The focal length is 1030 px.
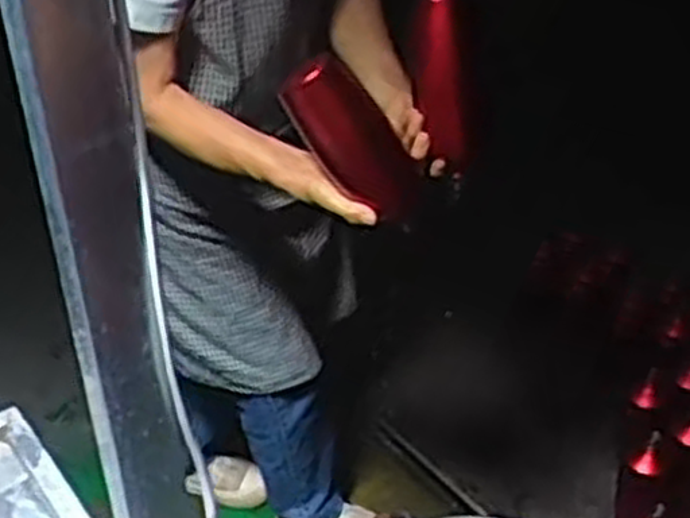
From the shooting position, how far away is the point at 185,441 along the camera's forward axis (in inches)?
32.37

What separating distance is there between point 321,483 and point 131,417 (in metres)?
0.952

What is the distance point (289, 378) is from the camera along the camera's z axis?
5.130 ft

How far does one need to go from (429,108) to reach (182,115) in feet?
0.955

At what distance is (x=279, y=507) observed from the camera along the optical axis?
169.6cm

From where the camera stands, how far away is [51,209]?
0.670 meters

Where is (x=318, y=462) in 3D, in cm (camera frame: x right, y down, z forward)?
(-4.3, 33.0, 166.9)

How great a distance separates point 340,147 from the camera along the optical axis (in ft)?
3.605

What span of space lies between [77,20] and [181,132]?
578mm

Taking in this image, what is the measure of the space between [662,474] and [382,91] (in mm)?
761

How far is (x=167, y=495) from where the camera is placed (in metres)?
0.834

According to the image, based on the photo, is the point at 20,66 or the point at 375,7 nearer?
the point at 20,66

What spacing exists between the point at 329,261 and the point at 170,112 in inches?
21.74

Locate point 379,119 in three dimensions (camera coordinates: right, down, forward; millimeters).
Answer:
(37, -151, 1116)

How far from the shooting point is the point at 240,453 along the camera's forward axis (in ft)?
6.291

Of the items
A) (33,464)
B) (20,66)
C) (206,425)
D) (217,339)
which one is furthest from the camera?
(206,425)

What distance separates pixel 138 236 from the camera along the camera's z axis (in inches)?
27.89

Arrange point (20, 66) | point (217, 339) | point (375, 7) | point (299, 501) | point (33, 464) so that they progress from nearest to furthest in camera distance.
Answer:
point (20, 66) → point (33, 464) → point (375, 7) → point (217, 339) → point (299, 501)

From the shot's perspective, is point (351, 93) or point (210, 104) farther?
point (210, 104)

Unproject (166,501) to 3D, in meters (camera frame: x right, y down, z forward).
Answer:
(-0.147, 0.199, 0.837)

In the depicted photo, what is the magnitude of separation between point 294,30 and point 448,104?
25.8 centimetres

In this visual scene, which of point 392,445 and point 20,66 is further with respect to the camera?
point 392,445

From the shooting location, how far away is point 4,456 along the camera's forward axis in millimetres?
1026
